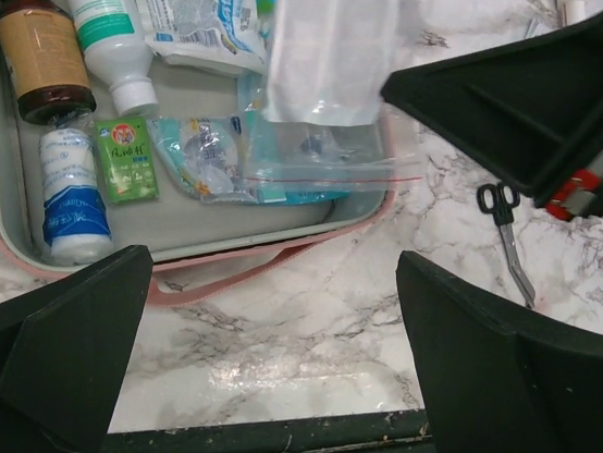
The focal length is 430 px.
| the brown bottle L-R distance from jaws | left by 0.146 m |
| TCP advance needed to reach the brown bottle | 0.165 m |
